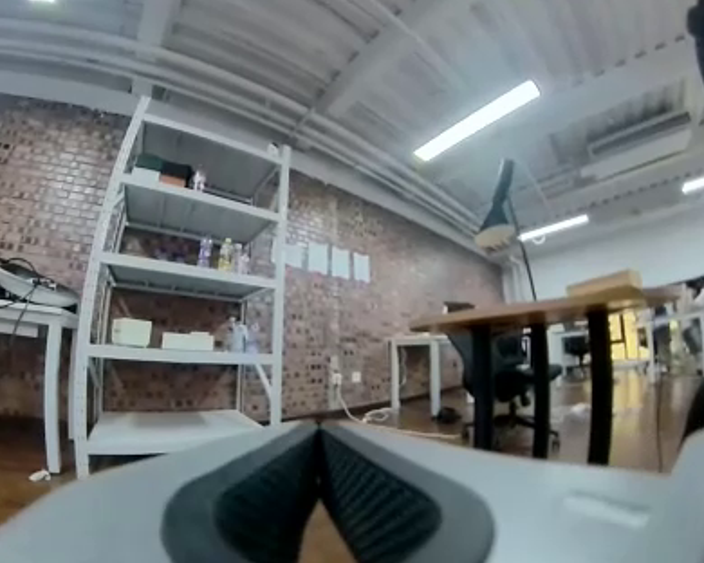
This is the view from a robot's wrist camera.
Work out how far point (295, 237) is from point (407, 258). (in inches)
64.1 in
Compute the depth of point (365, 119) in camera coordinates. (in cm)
270.8 cm
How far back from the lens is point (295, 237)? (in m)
2.443 m
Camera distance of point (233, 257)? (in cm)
141.7 cm
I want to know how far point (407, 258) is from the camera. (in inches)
138.4 in
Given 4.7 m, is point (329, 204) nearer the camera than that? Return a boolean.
true
